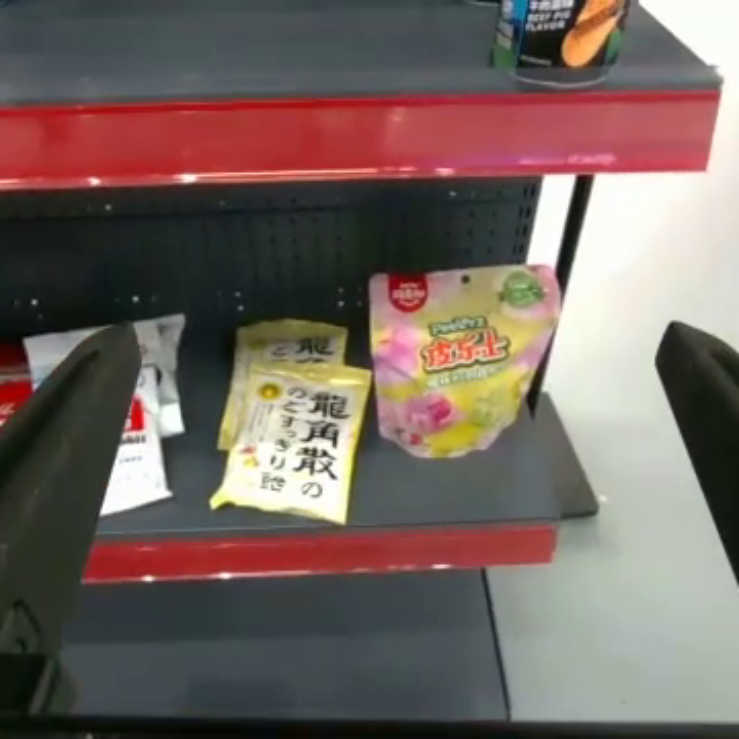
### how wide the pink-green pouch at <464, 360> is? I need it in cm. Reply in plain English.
Edge to edge, the pink-green pouch at <464, 360> spans 16.3cm.

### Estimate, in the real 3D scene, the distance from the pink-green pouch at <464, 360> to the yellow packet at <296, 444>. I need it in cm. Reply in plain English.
A string stretched from the pink-green pouch at <464, 360> to the yellow packet at <296, 444> would measure 18.5cm.

